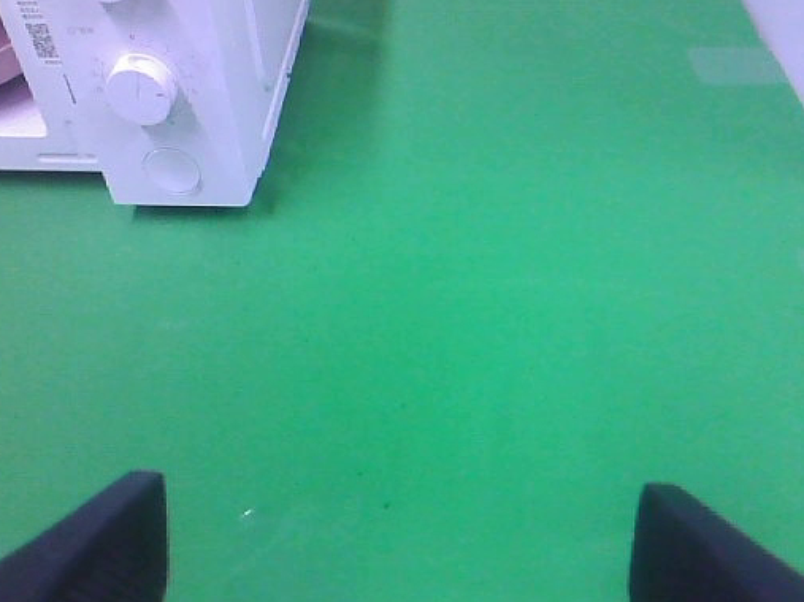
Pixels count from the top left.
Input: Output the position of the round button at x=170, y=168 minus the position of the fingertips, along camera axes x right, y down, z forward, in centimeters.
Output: (-14.9, -13.0, 37.6)
